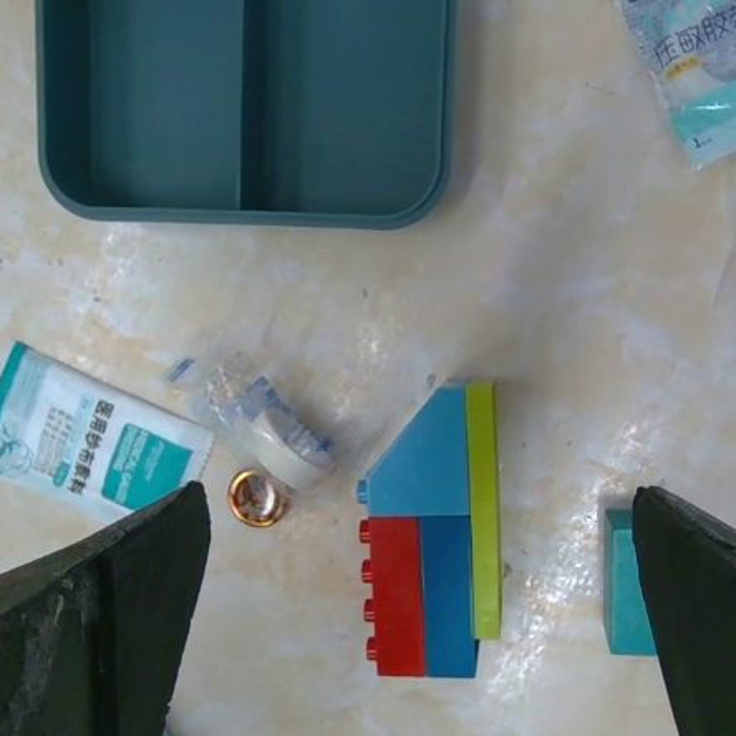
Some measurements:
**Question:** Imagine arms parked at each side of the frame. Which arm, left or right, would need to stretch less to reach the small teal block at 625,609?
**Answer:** right

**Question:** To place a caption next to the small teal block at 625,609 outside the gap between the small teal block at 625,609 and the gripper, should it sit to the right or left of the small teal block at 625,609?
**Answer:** right

